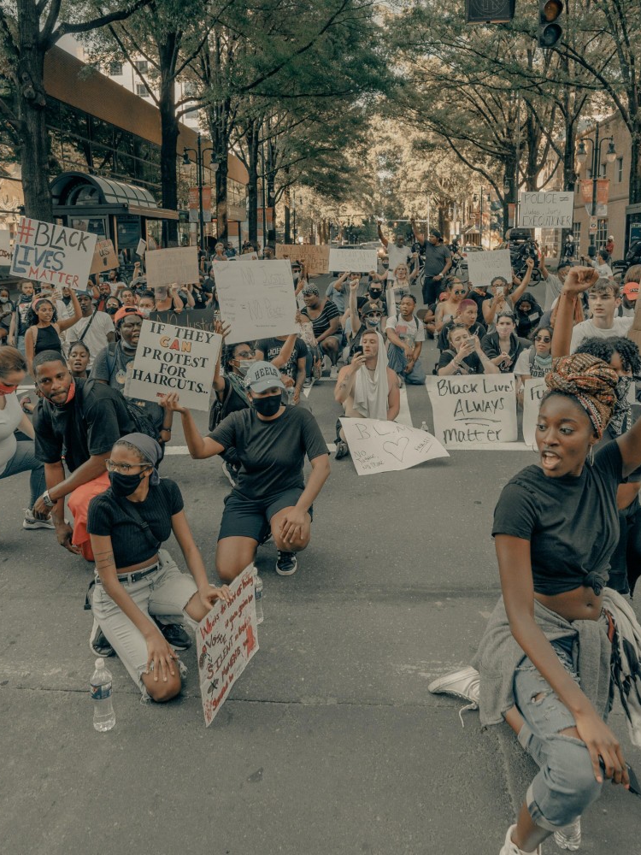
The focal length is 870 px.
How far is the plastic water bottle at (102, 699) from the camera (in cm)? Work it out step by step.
Edge pixels: (99, 657), (105, 731)
True size ~ 31.6 cm
Size in pixels = sqrt((105 - 99)**2 + (731 - 657)**2) = 74 px
Distance = focal length * true size / size in pixels = 870 * 31.6 / 74 = 371.5 cm
